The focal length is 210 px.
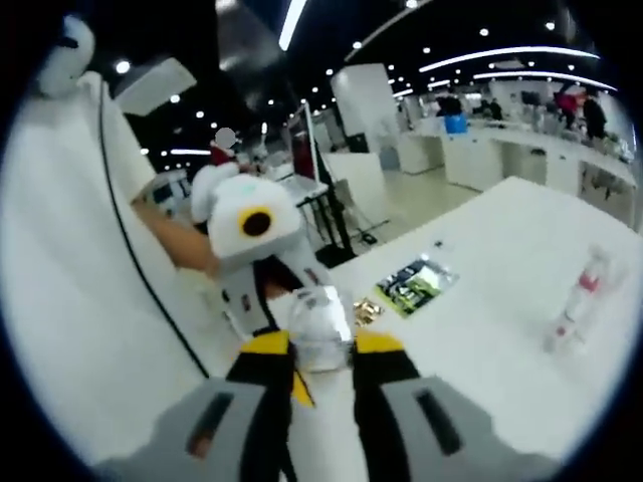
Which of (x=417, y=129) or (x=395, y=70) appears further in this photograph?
(x=395, y=70)

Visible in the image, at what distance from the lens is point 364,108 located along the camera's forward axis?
3.802m

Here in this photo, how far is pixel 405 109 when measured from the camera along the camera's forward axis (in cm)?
405.0

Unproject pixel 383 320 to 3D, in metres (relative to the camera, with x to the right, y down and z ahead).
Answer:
(0.112, 0.152, 0.356)

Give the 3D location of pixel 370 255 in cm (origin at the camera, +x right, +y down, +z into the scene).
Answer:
(12.7, 4.5, 54.9)

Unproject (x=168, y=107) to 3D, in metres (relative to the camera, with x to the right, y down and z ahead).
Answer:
(-2.967, -2.515, 2.626)

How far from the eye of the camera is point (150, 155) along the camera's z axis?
3.580 m

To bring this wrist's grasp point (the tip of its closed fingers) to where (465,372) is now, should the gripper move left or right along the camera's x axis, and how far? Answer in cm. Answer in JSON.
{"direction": "right", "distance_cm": 19.8}

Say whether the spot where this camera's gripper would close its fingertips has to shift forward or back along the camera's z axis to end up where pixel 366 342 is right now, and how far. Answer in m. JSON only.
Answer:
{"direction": "back", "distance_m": 0.038}

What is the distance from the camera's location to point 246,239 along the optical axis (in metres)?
0.150

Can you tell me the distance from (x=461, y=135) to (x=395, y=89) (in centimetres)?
292.0

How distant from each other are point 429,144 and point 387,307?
3.655 meters

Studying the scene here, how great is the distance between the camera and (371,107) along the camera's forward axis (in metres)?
3.803

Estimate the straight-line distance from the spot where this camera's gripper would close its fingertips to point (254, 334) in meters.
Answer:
0.062

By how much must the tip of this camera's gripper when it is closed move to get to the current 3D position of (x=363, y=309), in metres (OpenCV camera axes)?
(0.069, 0.085, 0.265)

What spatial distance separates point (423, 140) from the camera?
3.032 m

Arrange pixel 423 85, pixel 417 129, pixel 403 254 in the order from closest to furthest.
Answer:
pixel 403 254 → pixel 417 129 → pixel 423 85

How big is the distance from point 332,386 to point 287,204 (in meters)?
0.285

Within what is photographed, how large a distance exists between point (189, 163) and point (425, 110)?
5969 mm

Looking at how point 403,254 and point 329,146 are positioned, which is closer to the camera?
point 403,254

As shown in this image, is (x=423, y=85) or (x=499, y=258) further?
(x=423, y=85)

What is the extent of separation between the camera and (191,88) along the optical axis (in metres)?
2.503

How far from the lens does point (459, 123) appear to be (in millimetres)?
2054

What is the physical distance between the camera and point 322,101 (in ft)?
14.749

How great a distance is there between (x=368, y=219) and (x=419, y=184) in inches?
56.02

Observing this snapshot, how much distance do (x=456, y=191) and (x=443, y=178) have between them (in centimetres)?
60.7

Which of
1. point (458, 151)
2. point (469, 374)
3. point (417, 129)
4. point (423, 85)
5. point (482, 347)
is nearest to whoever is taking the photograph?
point (469, 374)
